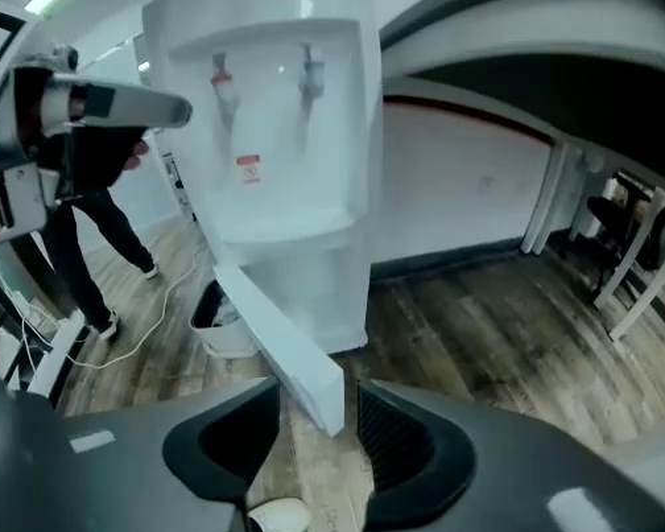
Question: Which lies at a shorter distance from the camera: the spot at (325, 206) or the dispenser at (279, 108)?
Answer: The dispenser at (279, 108)

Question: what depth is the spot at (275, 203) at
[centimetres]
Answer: 30.3 centimetres

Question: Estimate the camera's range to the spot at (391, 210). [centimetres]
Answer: 65.4 centimetres

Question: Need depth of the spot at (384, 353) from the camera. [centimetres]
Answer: 57.1 centimetres

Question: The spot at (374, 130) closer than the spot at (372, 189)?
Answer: Yes

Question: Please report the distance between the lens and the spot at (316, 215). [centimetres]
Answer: 32.5 centimetres

